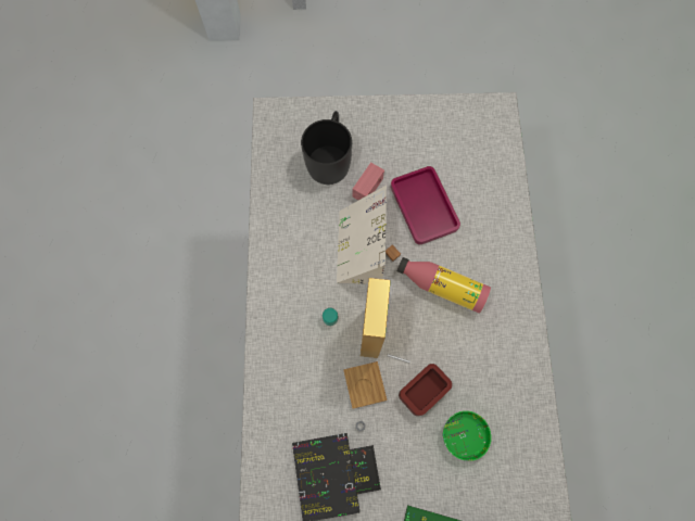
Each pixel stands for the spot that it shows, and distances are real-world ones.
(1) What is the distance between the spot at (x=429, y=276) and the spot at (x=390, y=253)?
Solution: 3.8 inches
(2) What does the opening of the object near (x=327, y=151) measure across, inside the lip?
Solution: 3.5 inches
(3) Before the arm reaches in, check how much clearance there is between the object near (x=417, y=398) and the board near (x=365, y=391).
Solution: 0.9 inches
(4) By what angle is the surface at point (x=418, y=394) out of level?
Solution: 0°
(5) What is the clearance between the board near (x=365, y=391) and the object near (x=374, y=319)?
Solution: 0.3 inches
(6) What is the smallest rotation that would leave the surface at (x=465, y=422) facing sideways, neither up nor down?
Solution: 90°
